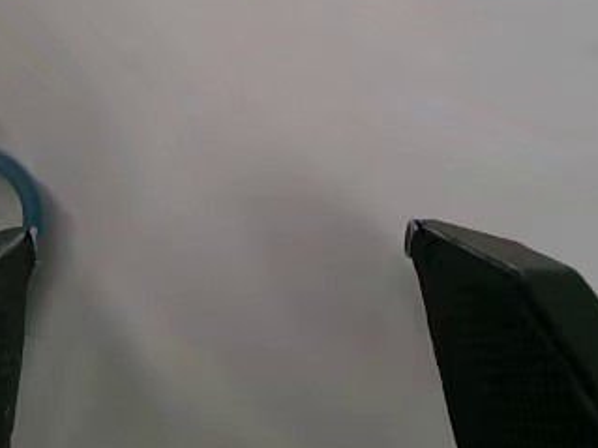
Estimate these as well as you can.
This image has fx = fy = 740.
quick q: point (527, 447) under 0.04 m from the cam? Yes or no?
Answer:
No
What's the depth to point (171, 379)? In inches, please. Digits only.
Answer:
4.3
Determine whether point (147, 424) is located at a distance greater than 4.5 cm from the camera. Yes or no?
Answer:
Yes
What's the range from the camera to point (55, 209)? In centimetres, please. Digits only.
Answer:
11.6
